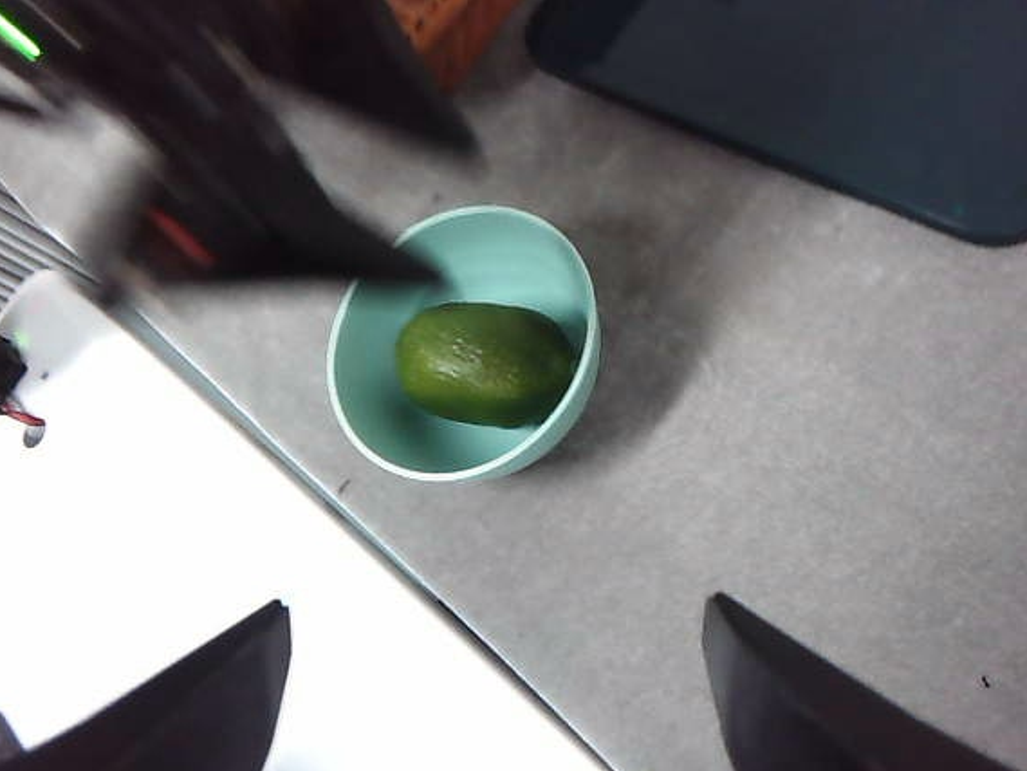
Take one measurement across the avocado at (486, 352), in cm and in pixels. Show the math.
True size ~ 5.2 cm
Opposite edges: (478, 426), (493, 304)
Size in the image = sqrt((493 - 478)**2 + (426 - 304)**2) = 123 px
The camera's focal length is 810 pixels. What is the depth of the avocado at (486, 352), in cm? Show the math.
Distance = focal length * true size / size in the image = 810 * 5.2 / 123 = 34.2 cm
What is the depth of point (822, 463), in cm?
31.3
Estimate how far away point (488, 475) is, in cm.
31.3
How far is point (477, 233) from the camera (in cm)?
35.5
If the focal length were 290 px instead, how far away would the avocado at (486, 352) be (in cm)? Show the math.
Distance = focal length * true size / size in the image = 290 * 5.2 / 123 = 12.3 cm
